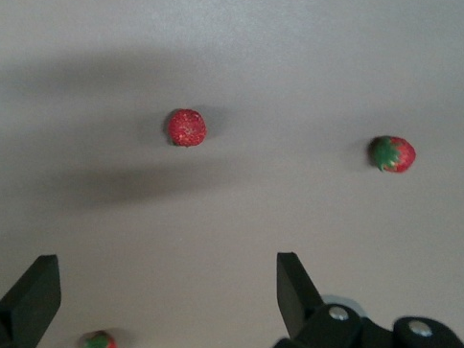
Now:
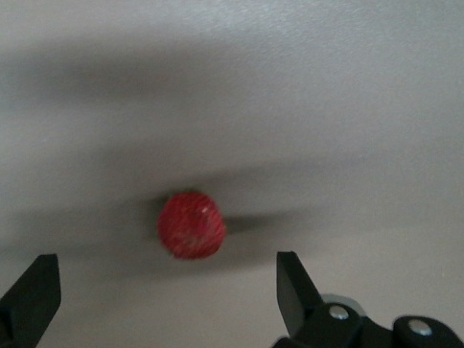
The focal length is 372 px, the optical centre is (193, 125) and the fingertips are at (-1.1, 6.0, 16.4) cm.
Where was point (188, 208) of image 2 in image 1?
[187, 114]
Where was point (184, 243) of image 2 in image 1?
[184, 133]
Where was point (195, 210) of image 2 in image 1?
[191, 116]
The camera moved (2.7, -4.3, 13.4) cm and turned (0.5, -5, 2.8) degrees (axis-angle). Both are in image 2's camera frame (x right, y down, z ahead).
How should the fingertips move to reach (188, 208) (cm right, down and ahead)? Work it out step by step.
In image 1: (187, 114)
Lens distortion: small
Corrected for the turn = (187, 114) rotated by (-0.5, 5, -2.8) degrees = (219, 117)
Shift in y = 117 − 208 = -91 px
Pixels from centre = 117 − 125 = -8 px
Depth = (focal length × move down − pixels from centre × move ahead) ÷ shift = (372 × (-4.3) − (-8) × 13.4) ÷ (-91) = (-1599.6 − (-107.2)) ÷ (-91) = -1492.4 ÷ (-91) = 16.4 cm
Right of the camera = (x − centre x) × depth ÷ focal length = (188 − 193) × 16.4 ÷ 372 = -0.2 cm
Down from the camera = (y − centre y) × depth ÷ focal length = (208 − 125) × 16.4 ÷ 372 = 3.7 cm
Offset = (right, down, depth) − fingertips = (-0.2, 3.7, 16.4) − (-1.1, 6.0, 16.4) = (0.9, -2.3, 0.0) cm
Would the fingertips close on that exact spot? no
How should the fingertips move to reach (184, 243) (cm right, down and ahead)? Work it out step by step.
In image 1: (184, 133)
Lens distortion: small
Corrected for the turn = (184, 133) rotated by (-0.5, 5, -2.8) degrees = (217, 136)
Shift in y = 136 − 243 = -107 px
Pixels from centre = 136 − 125 = 11 px
Depth = (focal length × move down − pixels from centre × move ahead) ÷ shift = (372 × (-4.3) − 11 × 13.4) ÷ (-107) = (-1599.6 − 147.4) ÷ (-107) = -1747 ÷ (-107) = 16.3 cm
Right of the camera = (x − centre x) × depth ÷ focal length = (184 − 193) × 16.3 ÷ 372 = -0.4 cm
Down from the camera = (y − centre y) × depth ÷ focal length = (243 − 125) × 16.3 ÷ 372 = 5.2 cm
Offset = (right, down, depth) − fingertips = (-0.4, 5.2, 16.3) − (-1.1, 6.0, 16.4) = (0.7, -0.8, -0.1) cm
Would the fingertips close on that exact spot? yes
